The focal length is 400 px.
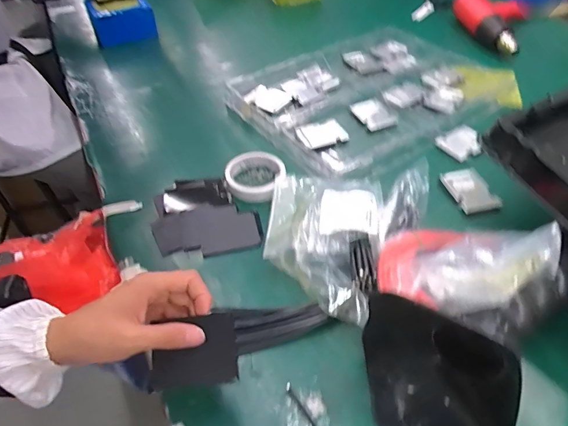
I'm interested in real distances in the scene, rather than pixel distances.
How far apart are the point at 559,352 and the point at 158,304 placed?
42.6cm

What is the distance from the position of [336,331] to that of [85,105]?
0.659m

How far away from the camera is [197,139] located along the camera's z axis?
31.63 inches

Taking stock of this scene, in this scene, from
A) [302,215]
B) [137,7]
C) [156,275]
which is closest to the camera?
[156,275]

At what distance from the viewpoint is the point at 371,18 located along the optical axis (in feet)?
4.363

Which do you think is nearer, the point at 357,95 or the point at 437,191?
the point at 437,191

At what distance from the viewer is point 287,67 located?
0.802 metres

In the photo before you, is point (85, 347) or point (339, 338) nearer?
point (85, 347)

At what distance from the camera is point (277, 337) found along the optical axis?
1.422 ft

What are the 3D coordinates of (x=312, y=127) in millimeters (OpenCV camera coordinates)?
(52, -158, 729)

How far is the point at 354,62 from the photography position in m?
0.889

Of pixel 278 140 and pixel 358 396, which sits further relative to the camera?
pixel 278 140

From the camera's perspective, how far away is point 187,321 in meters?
0.350

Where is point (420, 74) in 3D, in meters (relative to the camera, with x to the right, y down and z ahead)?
(0.277, -0.283, 0.804)

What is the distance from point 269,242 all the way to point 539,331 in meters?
0.324

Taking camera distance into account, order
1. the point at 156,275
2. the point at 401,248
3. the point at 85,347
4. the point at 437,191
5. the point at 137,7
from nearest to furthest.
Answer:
the point at 85,347 → the point at 156,275 → the point at 401,248 → the point at 437,191 → the point at 137,7

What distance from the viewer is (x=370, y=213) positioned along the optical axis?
501 mm

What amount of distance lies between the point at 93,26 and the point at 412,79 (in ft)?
2.756

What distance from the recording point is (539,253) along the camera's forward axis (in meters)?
0.342

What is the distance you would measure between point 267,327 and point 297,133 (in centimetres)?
37.4

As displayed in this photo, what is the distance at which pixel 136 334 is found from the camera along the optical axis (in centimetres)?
32.2

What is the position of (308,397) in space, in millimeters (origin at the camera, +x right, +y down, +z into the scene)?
(25, 185, 397)

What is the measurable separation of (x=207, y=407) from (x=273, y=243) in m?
0.194
